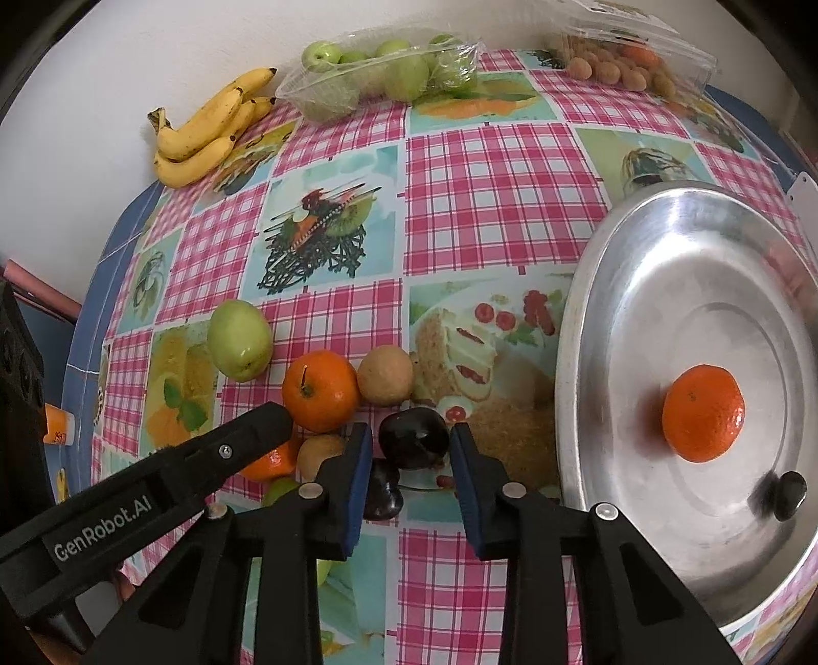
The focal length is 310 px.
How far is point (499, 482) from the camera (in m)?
0.083
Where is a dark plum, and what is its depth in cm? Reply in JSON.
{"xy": [414, 438], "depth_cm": 11.7}
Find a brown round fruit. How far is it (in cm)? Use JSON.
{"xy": [384, 374], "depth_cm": 13.0}
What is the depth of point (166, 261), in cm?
25.7
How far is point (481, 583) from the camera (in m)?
0.110
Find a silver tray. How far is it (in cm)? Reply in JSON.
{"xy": [604, 317], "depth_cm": 11.7}
